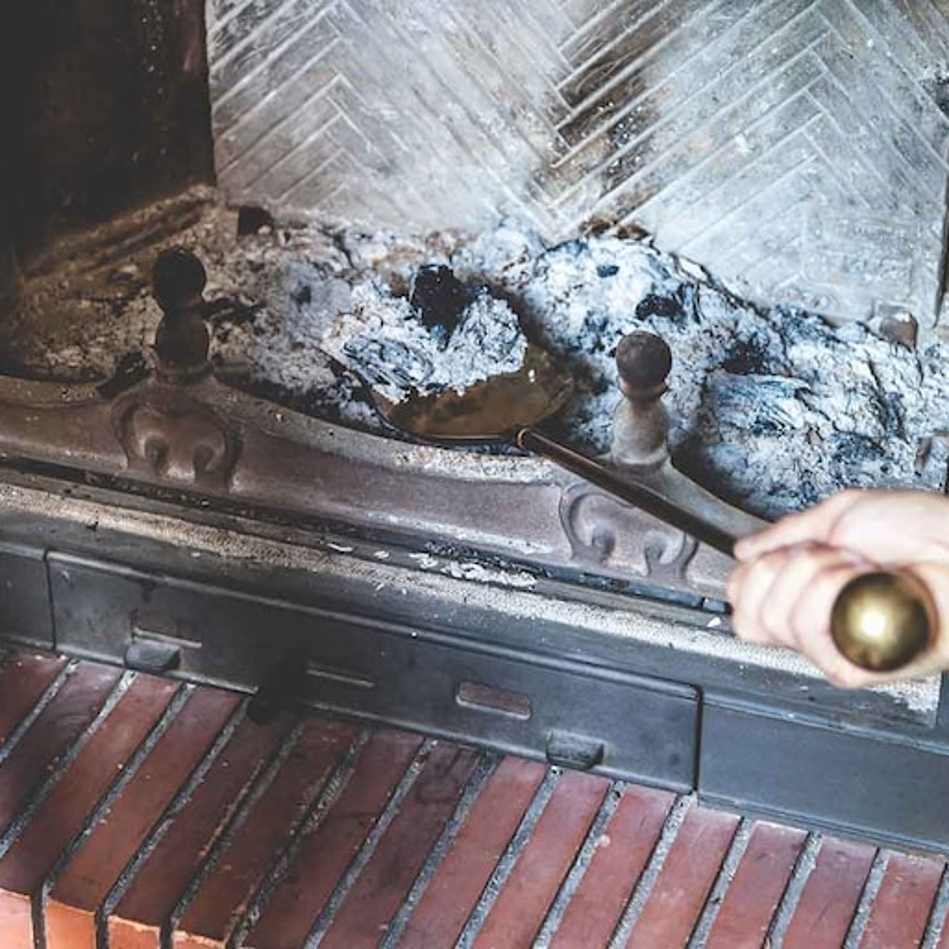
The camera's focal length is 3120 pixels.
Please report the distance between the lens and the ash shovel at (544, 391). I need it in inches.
84.3in

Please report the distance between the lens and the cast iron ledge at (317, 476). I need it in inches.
81.8in

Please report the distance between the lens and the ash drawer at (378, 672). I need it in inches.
83.2in

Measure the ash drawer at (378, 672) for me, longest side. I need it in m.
0.443m

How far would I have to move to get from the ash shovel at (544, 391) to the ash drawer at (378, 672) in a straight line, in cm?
22.4cm

